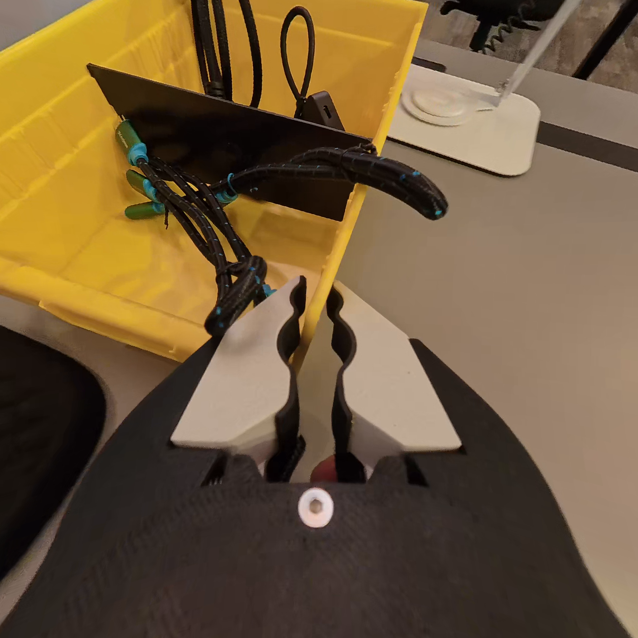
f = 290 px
Between the spot at column 136, row 247 and the yellow bin at column 64, row 227, the distance is 0.05 m.
Between the spot at column 58, row 479 and the small black switch at column 324, row 109, the lens is nearest to the spot at column 58, row 479.
The grey table at column 492, row 300 has a depth from the camera of 0.23 m.
